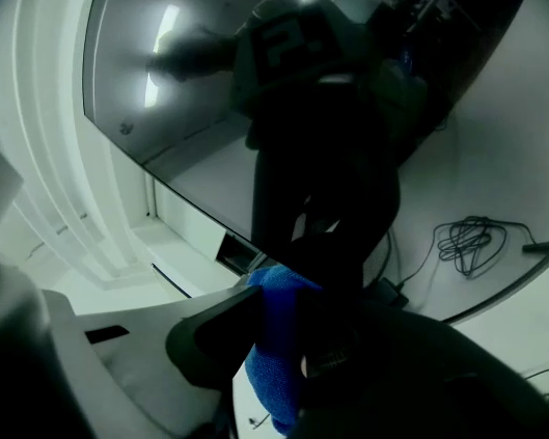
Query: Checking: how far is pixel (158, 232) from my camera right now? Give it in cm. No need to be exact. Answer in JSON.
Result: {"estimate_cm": 100}
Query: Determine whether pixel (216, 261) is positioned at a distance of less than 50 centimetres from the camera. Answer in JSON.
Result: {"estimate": false}
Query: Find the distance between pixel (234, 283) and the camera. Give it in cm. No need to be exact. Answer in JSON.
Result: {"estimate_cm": 105}
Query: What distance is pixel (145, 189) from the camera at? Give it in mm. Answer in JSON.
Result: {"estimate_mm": 856}
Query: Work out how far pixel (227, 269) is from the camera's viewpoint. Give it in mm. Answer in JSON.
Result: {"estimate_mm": 1086}
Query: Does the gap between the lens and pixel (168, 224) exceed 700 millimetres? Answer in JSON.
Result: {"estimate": true}
